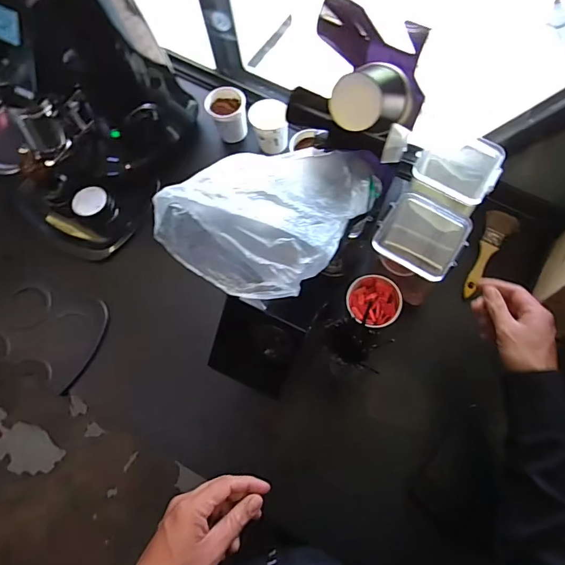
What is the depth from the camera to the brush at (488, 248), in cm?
72.4
